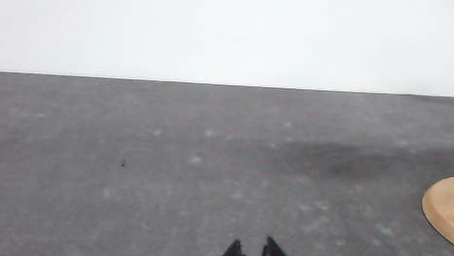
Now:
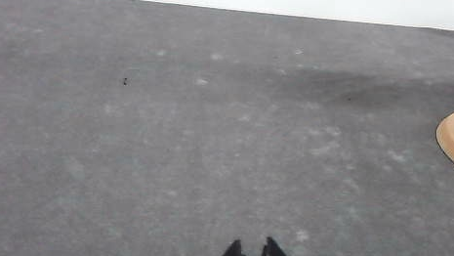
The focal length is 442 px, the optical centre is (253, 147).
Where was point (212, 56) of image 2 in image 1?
[206, 132]
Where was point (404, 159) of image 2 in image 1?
[392, 232]
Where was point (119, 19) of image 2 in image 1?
[118, 99]
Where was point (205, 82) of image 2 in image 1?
[200, 160]
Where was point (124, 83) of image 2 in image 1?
[122, 165]
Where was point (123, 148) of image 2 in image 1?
[121, 233]
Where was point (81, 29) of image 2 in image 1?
[82, 112]
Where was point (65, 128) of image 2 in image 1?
[66, 215]
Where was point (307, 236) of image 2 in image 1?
out of view
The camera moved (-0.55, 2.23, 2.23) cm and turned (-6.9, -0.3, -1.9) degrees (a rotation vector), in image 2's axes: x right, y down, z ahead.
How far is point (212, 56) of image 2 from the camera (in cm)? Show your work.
Same point in image 1: (206, 132)
Lens distortion: small
With the camera's turn undone = (206, 132) rotated by (6.9, 0.3, 1.9) degrees = (209, 77)
Disparity in y = 77 − 56 = 21 px
Pixels from centre = 77 − 147 = -70 px
Depth = (focal length × move down − pixels from centre × move ahead) ÷ disparity = (442 × 2.23 − (-70) × 2.23) ÷ 21 = (985.66 − (-156.1)) ÷ 21 = 1141.76 ÷ 21 = 54.4 cm
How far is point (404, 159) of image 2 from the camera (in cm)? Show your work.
Same point in image 1: (392, 232)
Lens distortion: small
With the camera's turn undone = (392, 232) rotated by (6.9, 0.3, 1.9) degrees = (390, 182)
Disparity in y = 182 − 159 = 23 px
Pixels from centre = 182 − 147 = 35 px
Depth = (focal length × move down − pixels from centre × move ahead) ÷ disparity = (442 × 2.23 − 35 × 2.23) ÷ 23 = (985.66 − 78.05) ÷ 23 = 907.61 ÷ 23 = 39.5 cm
